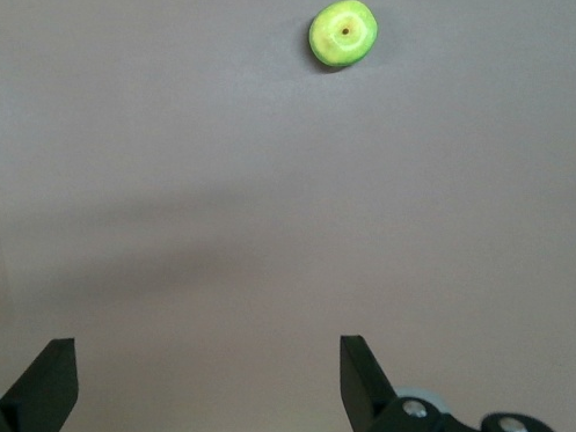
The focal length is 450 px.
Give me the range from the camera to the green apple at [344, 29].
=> 53.8 cm
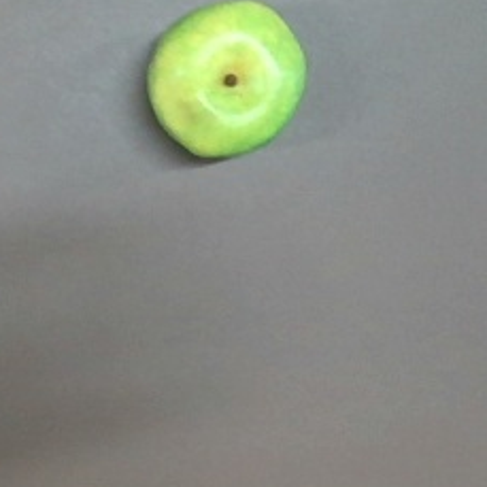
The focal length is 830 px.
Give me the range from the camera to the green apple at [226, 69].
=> 41.0 cm
